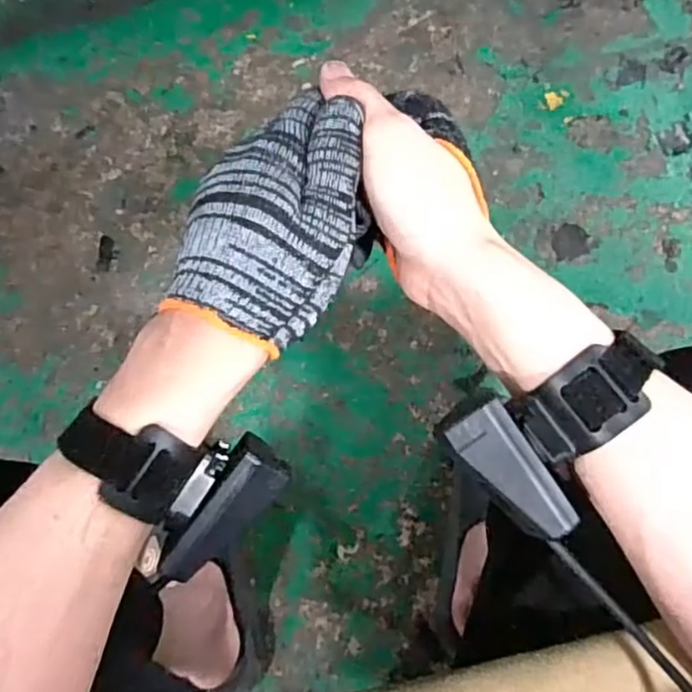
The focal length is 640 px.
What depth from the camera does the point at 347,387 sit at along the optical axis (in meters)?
0.846

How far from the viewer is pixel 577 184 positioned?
88.4cm

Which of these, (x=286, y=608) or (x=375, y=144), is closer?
(x=375, y=144)

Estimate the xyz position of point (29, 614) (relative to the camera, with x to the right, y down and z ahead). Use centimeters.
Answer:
(-12.2, 10.1, 27.1)

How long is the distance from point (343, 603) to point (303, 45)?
77.8cm

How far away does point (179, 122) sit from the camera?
2.983ft

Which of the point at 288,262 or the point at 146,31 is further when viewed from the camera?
the point at 146,31

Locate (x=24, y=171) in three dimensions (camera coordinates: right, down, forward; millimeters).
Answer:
(-462, -257, 905)

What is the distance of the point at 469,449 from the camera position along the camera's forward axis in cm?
29.3

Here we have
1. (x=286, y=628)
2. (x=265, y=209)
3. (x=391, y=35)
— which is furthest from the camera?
(x=391, y=35)

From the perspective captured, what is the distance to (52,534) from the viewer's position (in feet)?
0.898

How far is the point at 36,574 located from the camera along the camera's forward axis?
272mm

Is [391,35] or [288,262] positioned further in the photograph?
[391,35]

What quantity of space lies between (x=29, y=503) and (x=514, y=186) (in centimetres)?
76.9

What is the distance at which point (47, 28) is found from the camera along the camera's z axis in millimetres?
955

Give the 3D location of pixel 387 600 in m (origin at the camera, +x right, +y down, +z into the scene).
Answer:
(0.052, 0.293, 0.809)

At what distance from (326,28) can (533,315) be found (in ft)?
2.684

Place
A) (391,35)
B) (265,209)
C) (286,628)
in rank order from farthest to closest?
(391,35) → (286,628) → (265,209)

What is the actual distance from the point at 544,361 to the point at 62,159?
2.765ft

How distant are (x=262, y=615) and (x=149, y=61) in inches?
31.03

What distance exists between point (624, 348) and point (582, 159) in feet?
2.338

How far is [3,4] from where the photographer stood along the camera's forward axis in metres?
0.956

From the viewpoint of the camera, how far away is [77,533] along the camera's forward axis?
27.5 centimetres
